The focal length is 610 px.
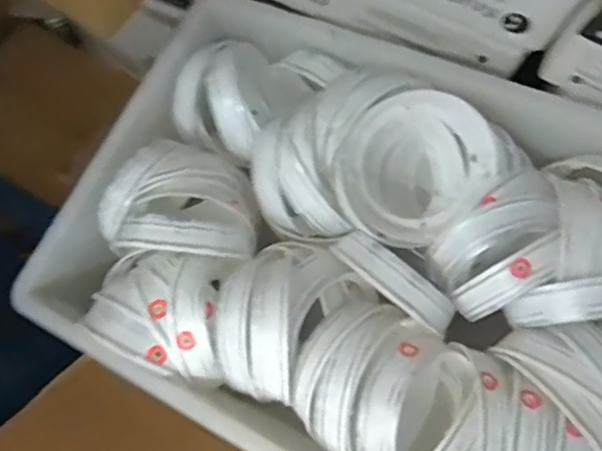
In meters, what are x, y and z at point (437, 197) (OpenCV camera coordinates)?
(0.159, -0.033, 0.718)

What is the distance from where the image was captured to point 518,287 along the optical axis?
63.1 centimetres

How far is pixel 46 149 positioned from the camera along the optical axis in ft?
3.620

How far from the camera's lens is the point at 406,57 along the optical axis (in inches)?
27.50

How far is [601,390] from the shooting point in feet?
1.813

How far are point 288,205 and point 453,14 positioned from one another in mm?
275

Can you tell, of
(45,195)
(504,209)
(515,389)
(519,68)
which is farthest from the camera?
(45,195)

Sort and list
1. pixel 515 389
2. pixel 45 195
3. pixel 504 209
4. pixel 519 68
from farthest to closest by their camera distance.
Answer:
pixel 45 195, pixel 519 68, pixel 504 209, pixel 515 389

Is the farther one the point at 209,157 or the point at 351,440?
the point at 209,157

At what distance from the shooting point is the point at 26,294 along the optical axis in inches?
25.78

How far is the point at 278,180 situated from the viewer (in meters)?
0.671

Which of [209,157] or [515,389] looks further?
[209,157]

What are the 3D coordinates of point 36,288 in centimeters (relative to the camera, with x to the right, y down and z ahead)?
(-28.8, 6.8, 65.5)

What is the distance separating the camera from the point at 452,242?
2.165 feet

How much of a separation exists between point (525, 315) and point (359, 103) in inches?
11.04

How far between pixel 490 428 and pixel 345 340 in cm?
15.2

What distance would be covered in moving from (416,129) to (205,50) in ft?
0.938

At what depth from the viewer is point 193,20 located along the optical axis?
754 mm

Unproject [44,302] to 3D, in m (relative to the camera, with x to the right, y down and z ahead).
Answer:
(-0.279, 0.083, 0.653)

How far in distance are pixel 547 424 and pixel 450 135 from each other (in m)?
0.314

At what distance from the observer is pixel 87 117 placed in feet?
3.655

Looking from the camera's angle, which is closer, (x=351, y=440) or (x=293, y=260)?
(x=351, y=440)
